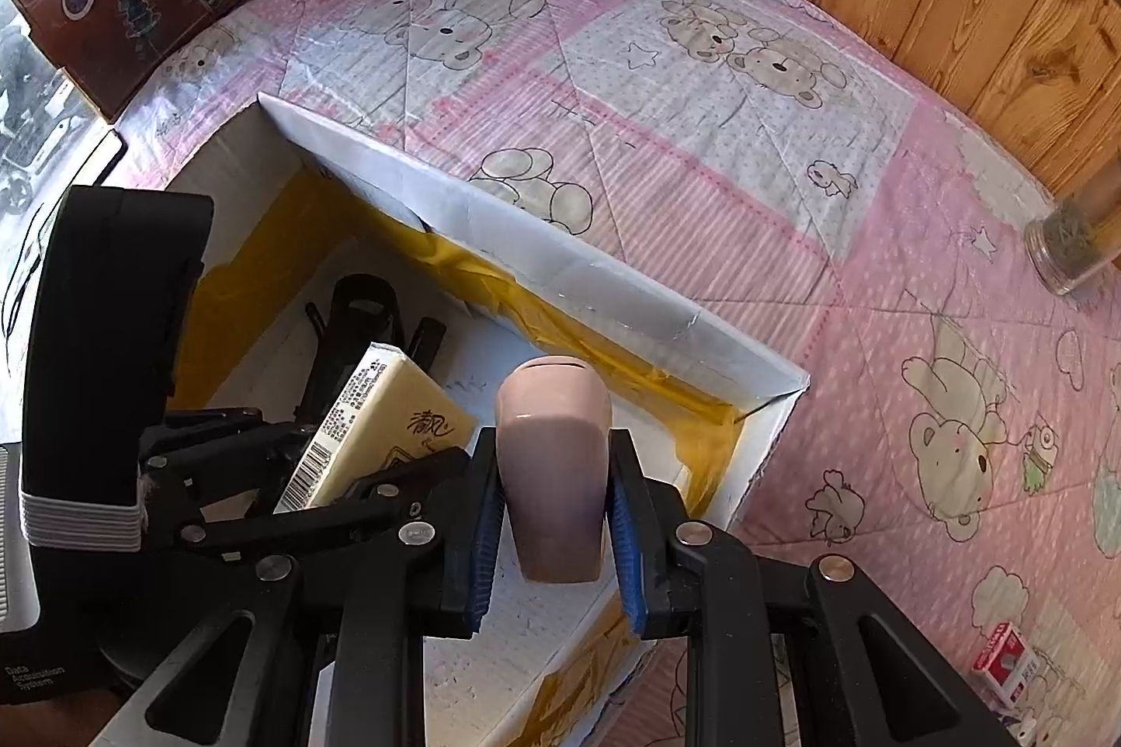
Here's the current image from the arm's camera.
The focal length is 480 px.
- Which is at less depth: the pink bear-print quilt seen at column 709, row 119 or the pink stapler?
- That would be the pink stapler.
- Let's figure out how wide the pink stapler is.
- Around 0.023m, I'd say.
